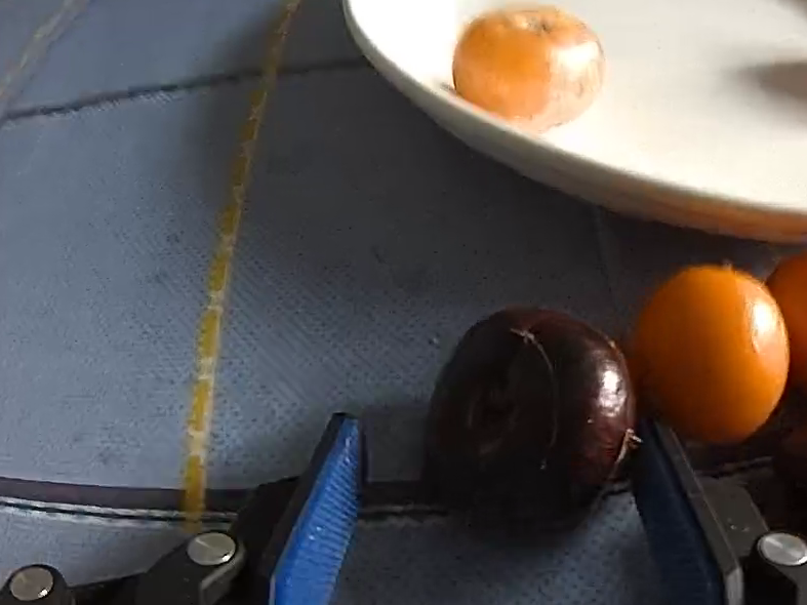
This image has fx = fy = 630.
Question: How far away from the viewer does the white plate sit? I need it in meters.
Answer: Estimated at 0.129 meters.

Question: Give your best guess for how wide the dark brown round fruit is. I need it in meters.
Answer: I'd say 0.039 meters.

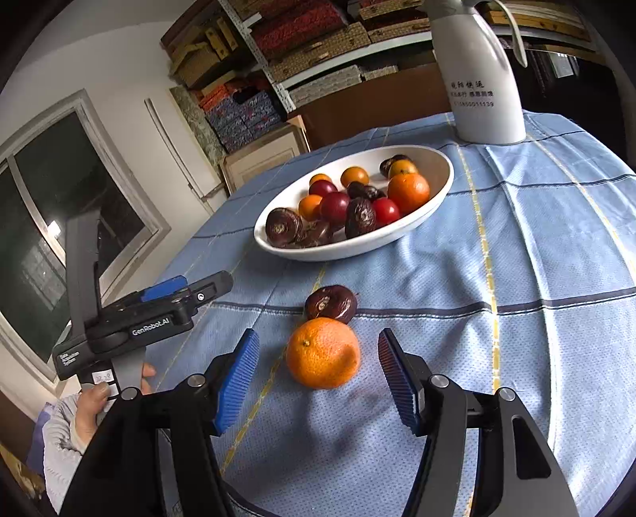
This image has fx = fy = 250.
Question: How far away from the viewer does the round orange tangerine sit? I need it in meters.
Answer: Estimated at 0.134 meters.

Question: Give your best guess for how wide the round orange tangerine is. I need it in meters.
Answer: I'd say 0.046 meters.

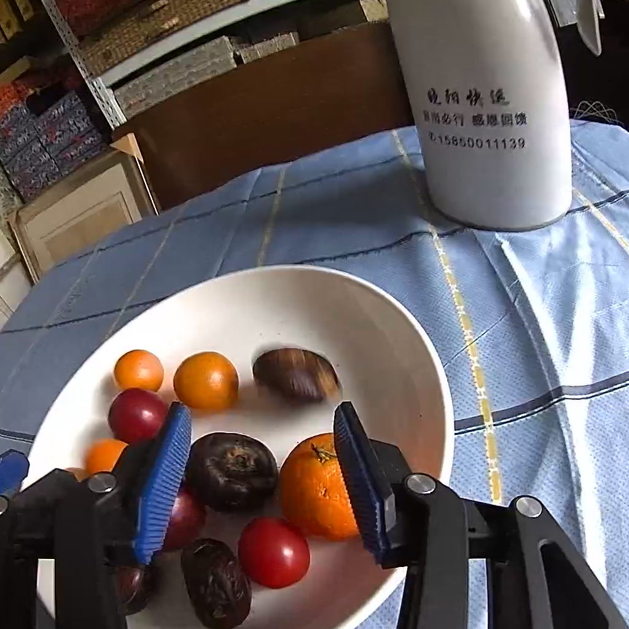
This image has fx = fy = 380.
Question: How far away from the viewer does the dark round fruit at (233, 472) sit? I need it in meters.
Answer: Estimated at 0.155 meters.

